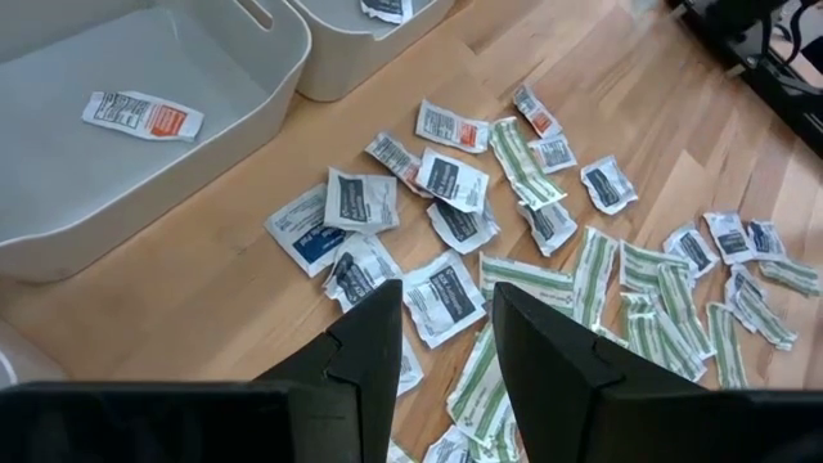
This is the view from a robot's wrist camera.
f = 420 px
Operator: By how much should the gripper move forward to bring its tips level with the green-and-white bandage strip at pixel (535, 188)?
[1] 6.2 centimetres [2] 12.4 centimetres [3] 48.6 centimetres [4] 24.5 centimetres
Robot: 4
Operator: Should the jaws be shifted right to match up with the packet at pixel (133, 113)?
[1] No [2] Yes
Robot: 1
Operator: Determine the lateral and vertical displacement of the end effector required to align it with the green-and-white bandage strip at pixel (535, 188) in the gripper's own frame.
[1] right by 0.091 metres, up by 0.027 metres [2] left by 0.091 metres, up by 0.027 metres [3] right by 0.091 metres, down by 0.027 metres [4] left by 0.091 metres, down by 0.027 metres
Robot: 3
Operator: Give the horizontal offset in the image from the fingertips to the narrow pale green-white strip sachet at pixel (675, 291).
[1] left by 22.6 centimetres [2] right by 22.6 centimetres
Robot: 2
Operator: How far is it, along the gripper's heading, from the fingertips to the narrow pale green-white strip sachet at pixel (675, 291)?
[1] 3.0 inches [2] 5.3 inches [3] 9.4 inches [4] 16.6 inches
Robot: 3
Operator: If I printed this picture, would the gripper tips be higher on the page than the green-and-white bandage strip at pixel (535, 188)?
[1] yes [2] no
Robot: 2
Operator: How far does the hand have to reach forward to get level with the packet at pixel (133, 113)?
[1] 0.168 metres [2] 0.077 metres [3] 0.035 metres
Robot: 1
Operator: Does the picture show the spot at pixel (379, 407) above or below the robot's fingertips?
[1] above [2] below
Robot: 2
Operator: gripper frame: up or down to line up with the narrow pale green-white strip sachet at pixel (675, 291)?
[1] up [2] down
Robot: 2
